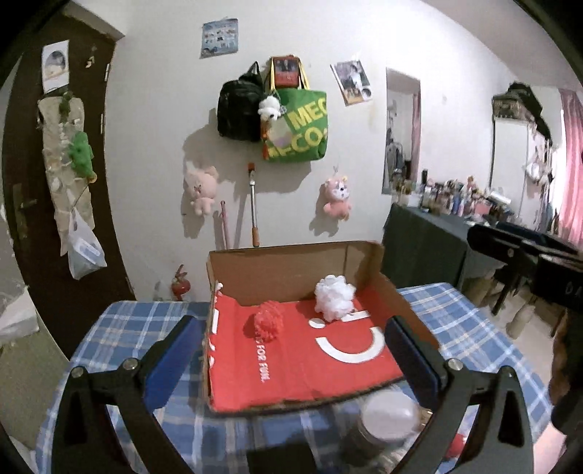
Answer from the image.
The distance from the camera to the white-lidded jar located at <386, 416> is 14.9 cm.
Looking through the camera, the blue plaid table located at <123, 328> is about 37.3 cm away.
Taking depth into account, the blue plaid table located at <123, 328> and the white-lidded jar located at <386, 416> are 51.2 cm apart.
